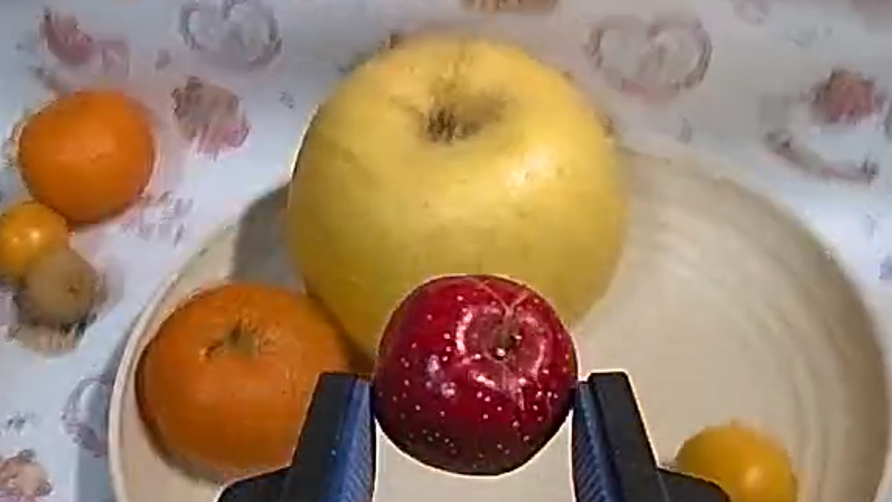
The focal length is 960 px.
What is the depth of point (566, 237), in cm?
21.9
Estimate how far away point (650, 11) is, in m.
0.267
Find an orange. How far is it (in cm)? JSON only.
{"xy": [226, 378], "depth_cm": 21.3}
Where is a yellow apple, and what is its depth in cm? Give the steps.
Pixel: (459, 153)
Endpoints: (288, 211), (622, 162)
Span in the image = √((622 - 288)² + (211 - 162)²) = 338 px
True span ≈ 8.3 cm
Distance = focal length · true span / span in the image = 960 · 8.3 / 338 = 23.6 cm
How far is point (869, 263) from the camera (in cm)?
28.6
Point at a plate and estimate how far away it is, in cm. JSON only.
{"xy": [726, 308], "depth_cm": 26.6}
